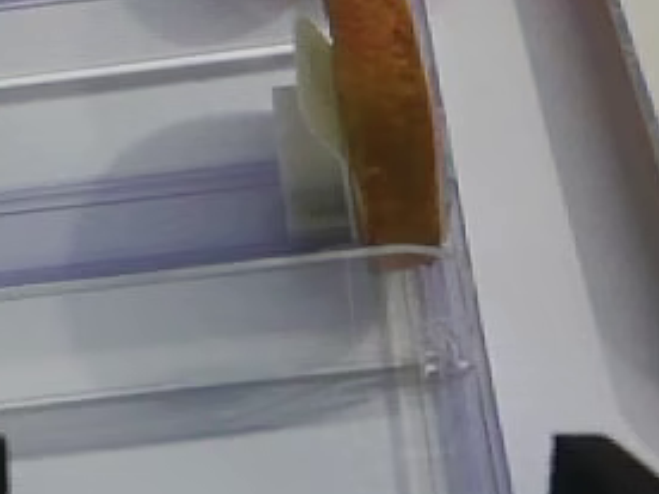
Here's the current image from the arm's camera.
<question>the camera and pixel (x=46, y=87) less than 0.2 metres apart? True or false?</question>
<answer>false</answer>
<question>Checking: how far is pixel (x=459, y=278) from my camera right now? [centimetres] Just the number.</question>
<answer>35.8</answer>
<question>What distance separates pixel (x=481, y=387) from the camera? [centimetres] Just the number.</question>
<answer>33.8</answer>
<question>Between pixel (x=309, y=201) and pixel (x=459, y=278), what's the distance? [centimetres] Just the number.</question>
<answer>5.3</answer>
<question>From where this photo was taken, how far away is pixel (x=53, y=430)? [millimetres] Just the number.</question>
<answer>342</answer>
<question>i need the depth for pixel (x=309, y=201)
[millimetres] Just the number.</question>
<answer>344</answer>
